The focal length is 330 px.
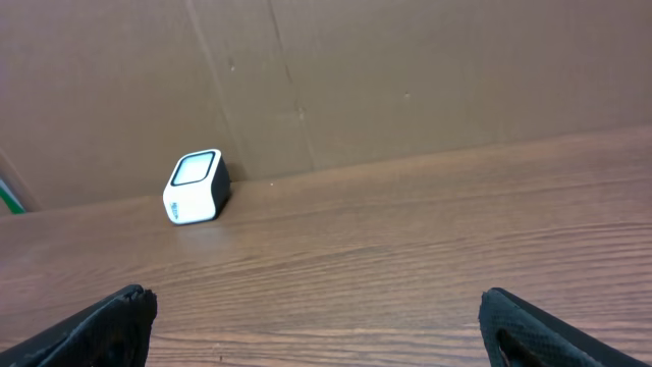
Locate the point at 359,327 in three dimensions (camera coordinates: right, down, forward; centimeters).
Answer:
(3.3, 13.5, 30.5)

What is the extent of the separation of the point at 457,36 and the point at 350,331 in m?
0.455

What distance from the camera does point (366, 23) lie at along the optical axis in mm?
522

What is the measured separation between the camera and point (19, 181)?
82.8 cm

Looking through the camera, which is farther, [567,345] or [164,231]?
[164,231]

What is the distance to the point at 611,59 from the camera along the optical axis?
487mm

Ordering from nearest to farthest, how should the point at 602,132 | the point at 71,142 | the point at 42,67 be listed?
1. the point at 602,132
2. the point at 42,67
3. the point at 71,142

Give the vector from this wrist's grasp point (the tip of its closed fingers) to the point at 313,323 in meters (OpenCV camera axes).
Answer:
(-0.009, 0.103, 0.225)

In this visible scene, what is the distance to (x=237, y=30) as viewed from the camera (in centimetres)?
55.9

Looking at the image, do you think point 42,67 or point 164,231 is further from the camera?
point 42,67

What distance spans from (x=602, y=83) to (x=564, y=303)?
407 millimetres

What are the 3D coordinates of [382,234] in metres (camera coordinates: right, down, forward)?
(0.076, 0.067, 0.421)

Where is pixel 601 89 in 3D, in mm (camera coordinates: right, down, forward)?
(432, -144, 507)

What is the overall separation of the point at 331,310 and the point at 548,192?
12.44 inches

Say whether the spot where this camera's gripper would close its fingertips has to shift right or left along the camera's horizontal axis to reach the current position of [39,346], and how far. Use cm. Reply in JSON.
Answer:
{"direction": "left", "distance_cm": 5.3}

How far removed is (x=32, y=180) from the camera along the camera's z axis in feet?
2.693

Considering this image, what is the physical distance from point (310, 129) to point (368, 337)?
41.2 centimetres

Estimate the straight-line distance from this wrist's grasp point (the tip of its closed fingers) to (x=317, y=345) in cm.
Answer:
23.2

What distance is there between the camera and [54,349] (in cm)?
6.2

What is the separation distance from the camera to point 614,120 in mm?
524

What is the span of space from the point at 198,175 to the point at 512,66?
21.47 inches

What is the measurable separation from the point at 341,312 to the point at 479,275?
141 millimetres

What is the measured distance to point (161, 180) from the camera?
2.442 ft

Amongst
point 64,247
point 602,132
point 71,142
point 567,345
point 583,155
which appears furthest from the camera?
point 71,142

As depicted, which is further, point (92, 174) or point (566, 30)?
point (92, 174)

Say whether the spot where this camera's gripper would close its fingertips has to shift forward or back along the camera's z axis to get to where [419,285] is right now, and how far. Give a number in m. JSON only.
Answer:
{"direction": "forward", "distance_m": 0.237}

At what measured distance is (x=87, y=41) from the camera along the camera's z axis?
2.025ft
